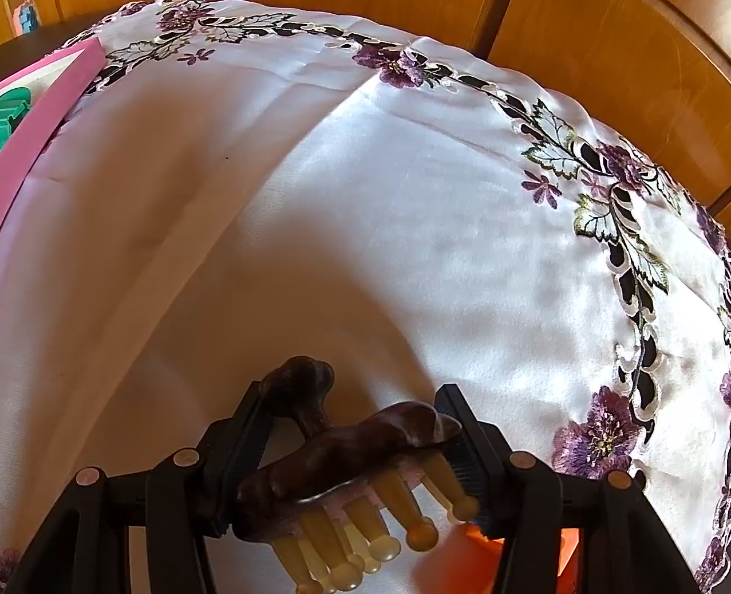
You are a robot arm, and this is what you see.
Tell me how much more distant point x=504, y=389 is than point x=219, y=447. I need it in inches. Number only.
2.1

In this photo, does point x=478, y=464 lie less than 2 inches from the point the shot was taken from?
No

Point x=510, y=300 and point x=210, y=339: which is further from the camera?
point x=510, y=300

